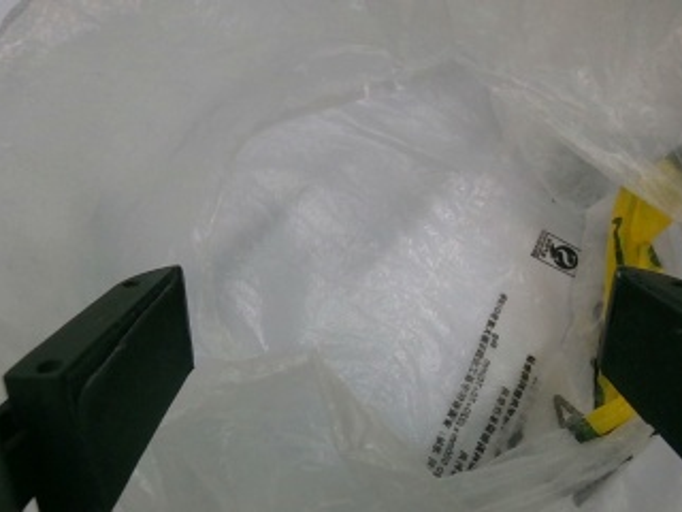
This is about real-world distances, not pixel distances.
- What is the direct line distance between the spot at pixel column 96, row 474 and the spot at pixel column 73, row 94? Tell me briefly.
- Looks like 20.5 cm.
- How far does the spot at pixel column 96, row 474 lie from the point of view of this shot? Tell me briefly.
- Roughly 6.3 cm from the viewpoint.
- is the camera less than 10 cm away from the spot at pixel column 516, row 231
Answer yes or no.
- No.
- Range to the spot at pixel column 587, row 263? Tell me briefly.
- Maybe 20.9 cm.
- Between the spot at pixel column 559, row 259 and the spot at pixel column 290, row 148, how far is it? Answer in a sentence.
- I get 13.6 cm.
